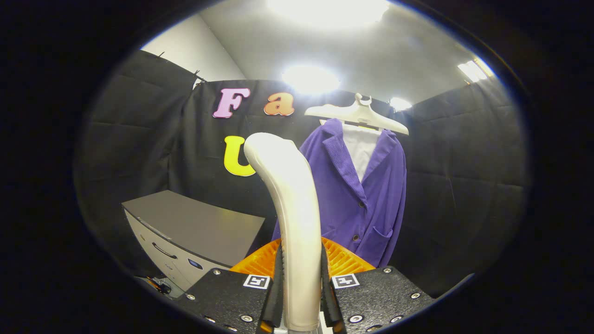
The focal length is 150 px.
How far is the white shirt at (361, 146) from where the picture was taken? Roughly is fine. 44 centimeters.
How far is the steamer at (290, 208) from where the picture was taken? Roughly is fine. 11 centimeters.
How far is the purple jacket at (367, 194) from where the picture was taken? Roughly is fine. 42 centimeters.
